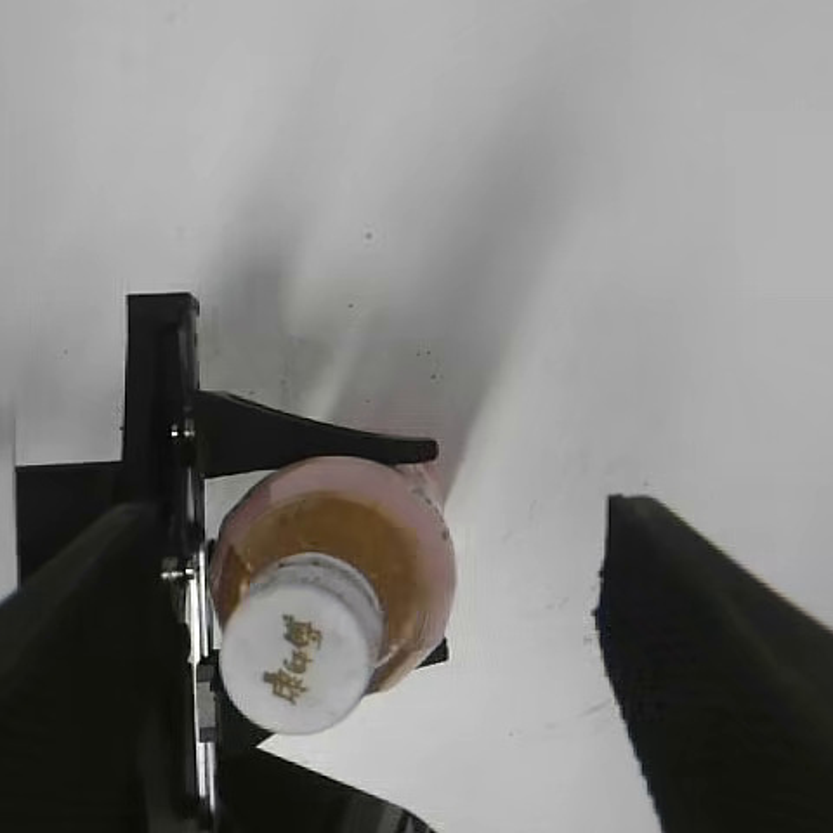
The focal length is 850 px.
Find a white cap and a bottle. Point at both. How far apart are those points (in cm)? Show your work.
White cap: pixel (302, 634), depth ≈ 15.7 cm
Bottle: pixel (332, 564), depth ≈ 17.3 cm
Difference across the image ≈ 1.0 cm
Depth difference = 17.3 - 15.7 = 1.6 cm
Distance = sqrt(difference across the image^2 + depth difference^2) = sqrt(1.0^2 + 1.6^2) = 1.9 cm
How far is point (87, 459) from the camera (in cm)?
38.3
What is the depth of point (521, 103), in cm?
36.9
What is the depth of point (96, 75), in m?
0.378
